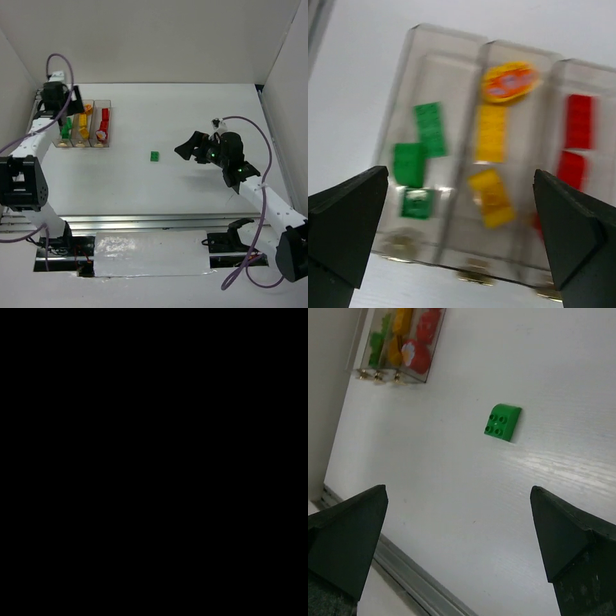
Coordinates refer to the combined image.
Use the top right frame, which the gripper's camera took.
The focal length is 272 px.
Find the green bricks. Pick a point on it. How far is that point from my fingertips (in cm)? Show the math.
Where the fingertips would meet: pixel (458, 175), depth ≈ 14.9 cm
Green bricks: pixel (430, 126), depth ≈ 31.5 cm
Ahead = object depth − fingertip depth = 31.5 − 14.9 = 16.6 cm
Right of the fingertips ≈ -4.0 cm
Down from the fingertips ≈ -3.8 cm
Straight-line distance = √(ahead² + right² + down²) = √(16.6² + (-4.0)² + (-3.8)²) = 17.5 cm
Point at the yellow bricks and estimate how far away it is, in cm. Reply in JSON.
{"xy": [490, 132], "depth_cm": 30.5}
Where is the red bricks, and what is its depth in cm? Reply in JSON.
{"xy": [579, 120], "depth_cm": 31.5}
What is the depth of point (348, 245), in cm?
10.4
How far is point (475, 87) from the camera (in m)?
0.334
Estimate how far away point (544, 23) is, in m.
0.356
